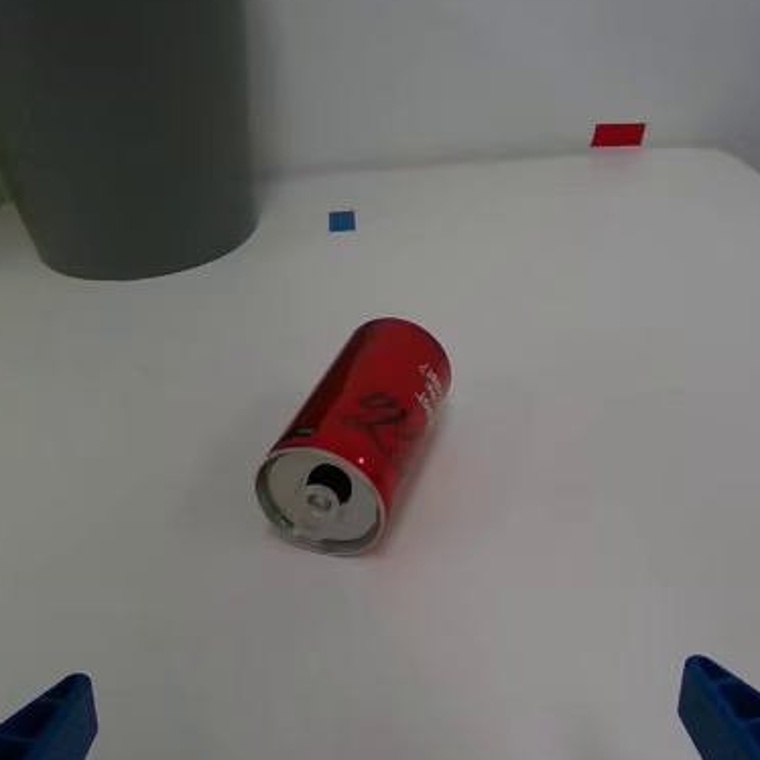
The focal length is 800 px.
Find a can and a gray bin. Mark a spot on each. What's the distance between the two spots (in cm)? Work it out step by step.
Can: pixel (342, 468), depth ≈ 29.2 cm
Gray bin: pixel (102, 35), depth ≈ 42.4 cm
Difference across the image ≈ 26.8 cm
Depth difference = 42.4 - 29.2 = 13.2 cm
Straight-line distance = √(difference across the image² + depth difference²) = √(26.8² + 13.2²) = 29.9 cm
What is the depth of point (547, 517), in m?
0.329
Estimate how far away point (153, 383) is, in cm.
42.2
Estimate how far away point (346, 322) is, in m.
0.465
